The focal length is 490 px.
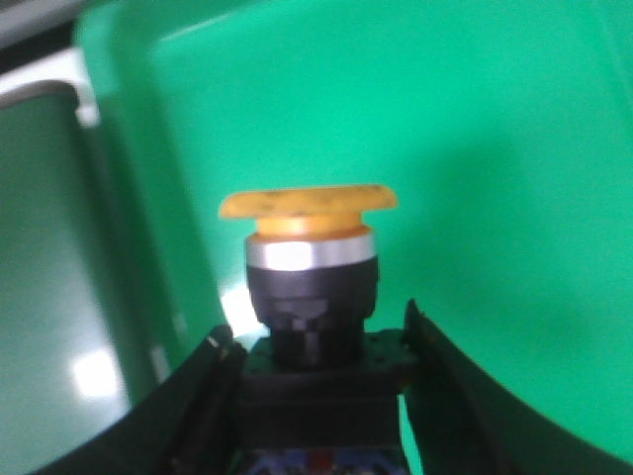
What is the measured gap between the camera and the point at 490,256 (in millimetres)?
233

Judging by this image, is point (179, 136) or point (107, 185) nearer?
point (107, 185)

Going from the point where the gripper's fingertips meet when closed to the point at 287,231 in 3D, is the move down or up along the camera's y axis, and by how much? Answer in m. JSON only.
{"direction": "up", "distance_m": 0.031}

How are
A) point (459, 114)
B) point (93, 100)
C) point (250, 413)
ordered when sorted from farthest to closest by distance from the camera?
1. point (459, 114)
2. point (93, 100)
3. point (250, 413)

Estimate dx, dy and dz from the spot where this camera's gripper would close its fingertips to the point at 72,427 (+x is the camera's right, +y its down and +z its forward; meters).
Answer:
(-0.087, 0.038, 0.055)

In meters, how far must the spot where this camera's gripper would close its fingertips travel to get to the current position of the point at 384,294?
0.123

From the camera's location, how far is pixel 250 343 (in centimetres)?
23.5

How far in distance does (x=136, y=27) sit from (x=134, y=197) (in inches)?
3.50

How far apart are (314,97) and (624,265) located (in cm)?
16.6

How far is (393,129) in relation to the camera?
24.0cm

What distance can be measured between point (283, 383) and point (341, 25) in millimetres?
207

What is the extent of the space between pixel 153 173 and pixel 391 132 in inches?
4.53

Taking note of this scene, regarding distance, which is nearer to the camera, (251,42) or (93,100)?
(93,100)

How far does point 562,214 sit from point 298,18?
160 millimetres

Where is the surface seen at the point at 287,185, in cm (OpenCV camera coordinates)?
(-1.3, -2.0, 24.3)

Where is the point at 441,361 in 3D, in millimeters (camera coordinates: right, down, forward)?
(23, 24, 88)

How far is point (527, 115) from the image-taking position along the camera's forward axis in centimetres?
23.5

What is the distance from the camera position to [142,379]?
6.99 inches

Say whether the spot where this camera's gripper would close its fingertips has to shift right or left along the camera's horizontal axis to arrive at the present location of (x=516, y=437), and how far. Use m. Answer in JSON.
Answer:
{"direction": "right", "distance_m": 0.025}

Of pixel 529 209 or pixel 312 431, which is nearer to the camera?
pixel 312 431

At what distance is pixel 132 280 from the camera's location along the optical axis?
0.622ft

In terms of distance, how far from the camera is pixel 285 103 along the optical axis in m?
0.246

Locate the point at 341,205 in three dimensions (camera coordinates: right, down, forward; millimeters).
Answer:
(5, -4, 89)

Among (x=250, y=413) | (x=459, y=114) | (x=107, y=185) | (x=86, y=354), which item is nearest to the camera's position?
(x=250, y=413)

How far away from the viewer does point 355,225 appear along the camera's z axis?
95 millimetres

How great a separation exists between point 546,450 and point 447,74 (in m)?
0.208

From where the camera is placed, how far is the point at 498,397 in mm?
76
